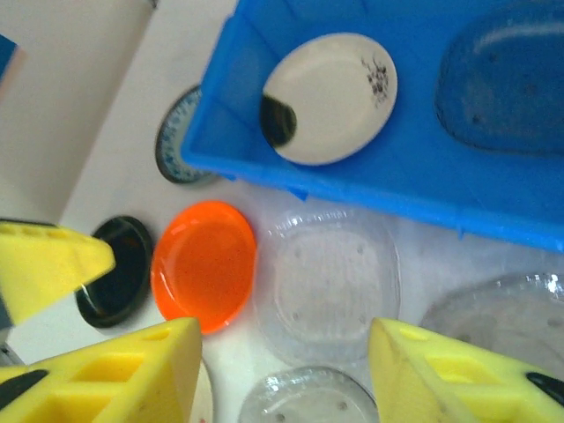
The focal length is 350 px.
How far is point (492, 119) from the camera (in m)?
0.30
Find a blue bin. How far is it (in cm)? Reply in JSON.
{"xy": [416, 172], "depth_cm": 32.1}
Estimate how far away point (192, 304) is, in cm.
39.4
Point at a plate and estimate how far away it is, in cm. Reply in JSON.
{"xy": [330, 94], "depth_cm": 37.3}
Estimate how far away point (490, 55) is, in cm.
31.4
